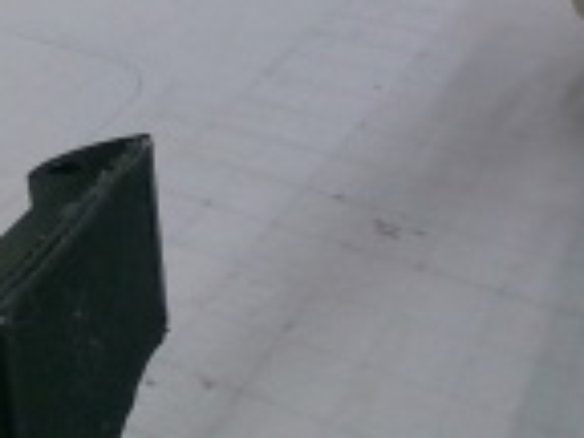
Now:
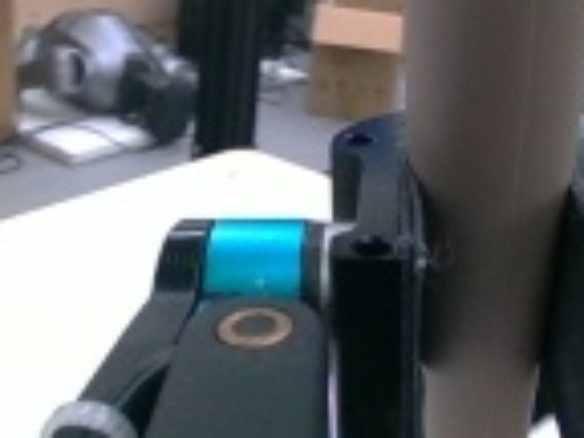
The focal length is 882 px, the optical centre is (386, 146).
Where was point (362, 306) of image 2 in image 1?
on the gripper
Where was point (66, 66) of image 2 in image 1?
out of view
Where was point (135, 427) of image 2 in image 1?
on the gripper
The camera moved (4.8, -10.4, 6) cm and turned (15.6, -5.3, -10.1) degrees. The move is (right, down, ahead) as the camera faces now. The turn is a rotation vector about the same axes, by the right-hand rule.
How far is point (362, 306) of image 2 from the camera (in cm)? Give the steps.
Same point in image 1: it moves with the camera, so can't triangulate
Depth by eye ≈ 7.8 cm
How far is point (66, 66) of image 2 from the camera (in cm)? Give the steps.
Same point in image 1: out of view, so can't triangulate
Depth by eye ≈ 243.1 cm
